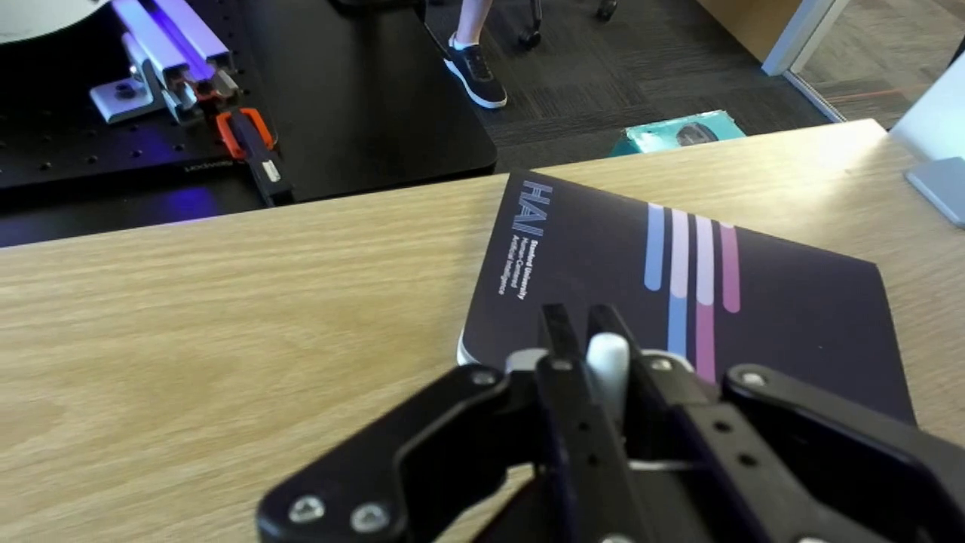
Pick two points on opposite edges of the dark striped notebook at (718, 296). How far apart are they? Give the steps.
Real size ≈ 21.5 cm
Edge pixels: (482, 266), (891, 319)
Size in the image = √((891 − 482)² + (319 − 266)²) = 412 px
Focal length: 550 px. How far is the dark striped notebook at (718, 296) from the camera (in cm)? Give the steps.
Depth = focal length × real size / size in the image = 550 × 21.5 / 412 = 28.7 cm
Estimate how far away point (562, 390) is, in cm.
11.5
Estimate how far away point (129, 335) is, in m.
0.237
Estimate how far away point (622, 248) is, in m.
0.291
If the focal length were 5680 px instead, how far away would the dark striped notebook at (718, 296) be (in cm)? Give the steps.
Depth = focal length × real size / size in the image = 5680 × 21.5 / 412 = 296.4 cm
